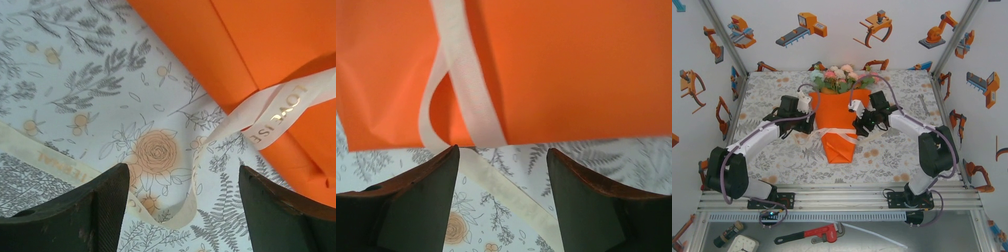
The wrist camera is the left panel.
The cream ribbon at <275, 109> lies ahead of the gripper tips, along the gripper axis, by 5.7 cm.
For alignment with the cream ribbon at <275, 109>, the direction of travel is right.
